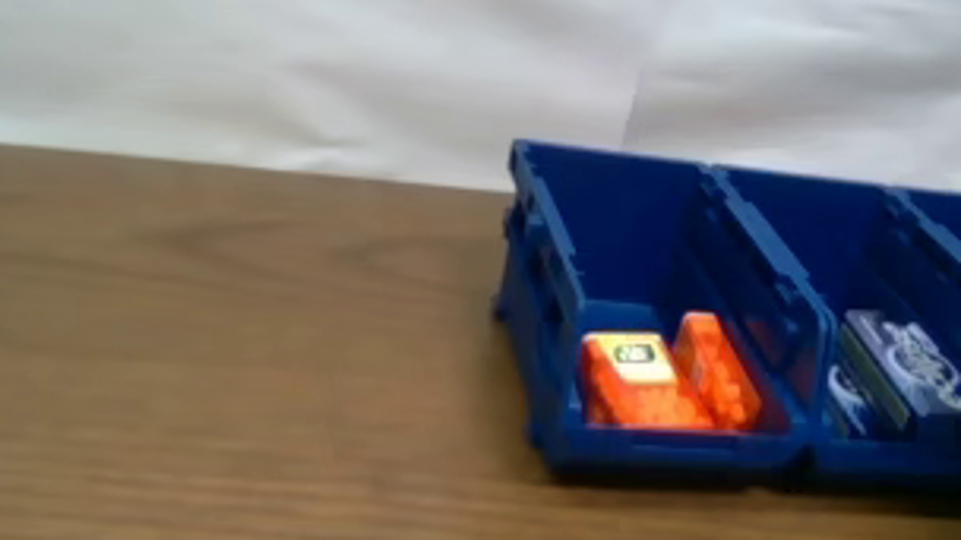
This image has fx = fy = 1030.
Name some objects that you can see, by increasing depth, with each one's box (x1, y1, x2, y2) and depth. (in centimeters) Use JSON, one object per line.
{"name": "orange box", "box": [582, 332, 714, 433], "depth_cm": 41.7}
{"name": "orange box", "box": [673, 313, 762, 433], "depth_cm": 43.1}
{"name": "blue plastic bin", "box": [496, 142, 819, 477], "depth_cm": 51.1}

